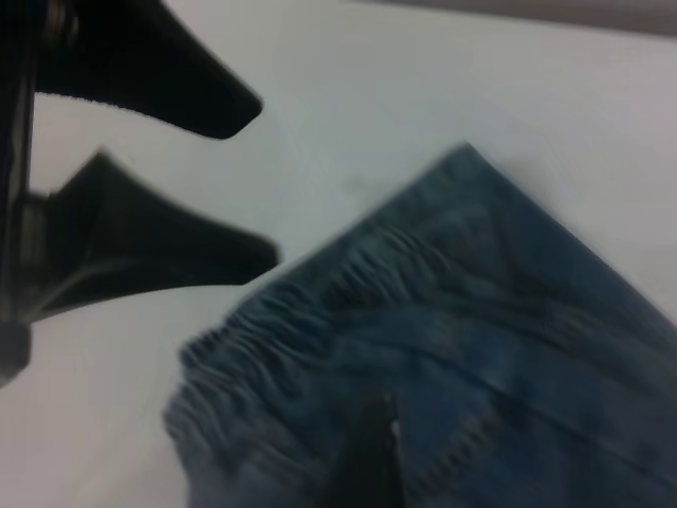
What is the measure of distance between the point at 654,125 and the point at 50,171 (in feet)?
1.744

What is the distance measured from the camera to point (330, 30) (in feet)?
1.628

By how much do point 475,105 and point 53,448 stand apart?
379 mm

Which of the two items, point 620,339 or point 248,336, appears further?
point 248,336

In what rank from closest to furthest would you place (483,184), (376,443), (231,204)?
(376,443) → (483,184) → (231,204)

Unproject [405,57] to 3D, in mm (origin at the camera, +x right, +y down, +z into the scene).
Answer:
(50, -139, 444)

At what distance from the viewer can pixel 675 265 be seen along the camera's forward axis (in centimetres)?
29.9

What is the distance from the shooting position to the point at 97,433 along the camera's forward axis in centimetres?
45.3

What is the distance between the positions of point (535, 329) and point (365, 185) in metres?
0.163

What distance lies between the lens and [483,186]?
0.345 meters

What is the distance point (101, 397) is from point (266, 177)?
0.198 m

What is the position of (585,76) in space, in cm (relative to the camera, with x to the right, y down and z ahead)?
(14.2, -10.3, 36.6)

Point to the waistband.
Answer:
(317, 297)

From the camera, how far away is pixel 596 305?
28.3 centimetres

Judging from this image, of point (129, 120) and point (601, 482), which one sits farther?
point (129, 120)

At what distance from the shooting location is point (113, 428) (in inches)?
17.59

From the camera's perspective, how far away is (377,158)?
0.419m

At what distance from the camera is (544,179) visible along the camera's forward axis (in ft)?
1.156
